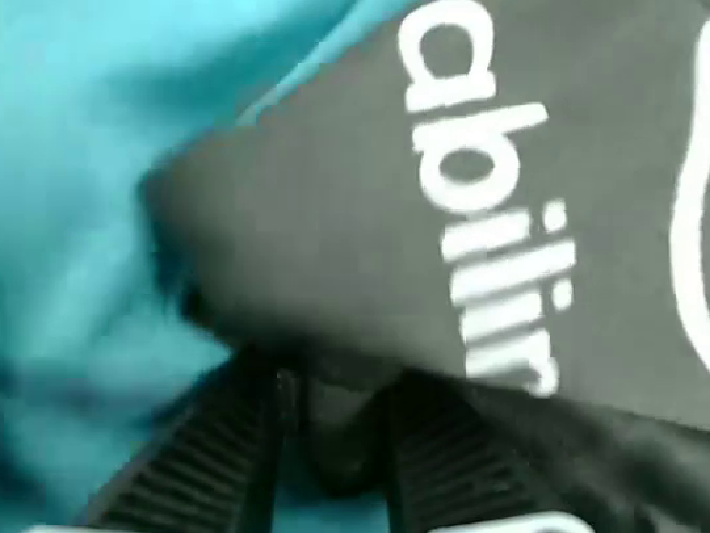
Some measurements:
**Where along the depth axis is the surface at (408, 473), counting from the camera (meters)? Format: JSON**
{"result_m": 0.089}

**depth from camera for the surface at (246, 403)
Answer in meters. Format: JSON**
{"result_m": 0.105}

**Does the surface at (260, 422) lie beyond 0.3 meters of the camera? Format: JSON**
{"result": false}

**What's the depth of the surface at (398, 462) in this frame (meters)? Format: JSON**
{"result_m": 0.092}

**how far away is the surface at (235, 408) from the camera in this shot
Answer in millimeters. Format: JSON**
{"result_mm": 103}

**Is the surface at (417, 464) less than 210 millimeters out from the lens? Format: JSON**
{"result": true}

